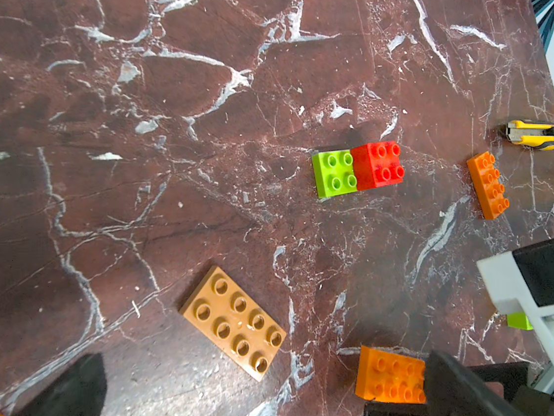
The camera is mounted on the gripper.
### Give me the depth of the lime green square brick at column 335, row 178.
About 24.7 centimeters.

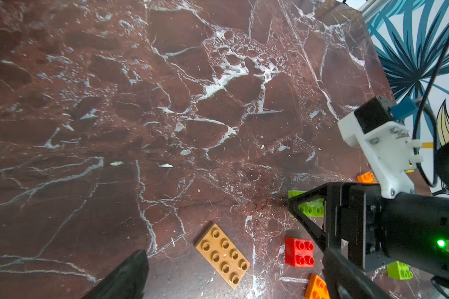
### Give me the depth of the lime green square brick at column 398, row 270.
About 31.6 centimeters.

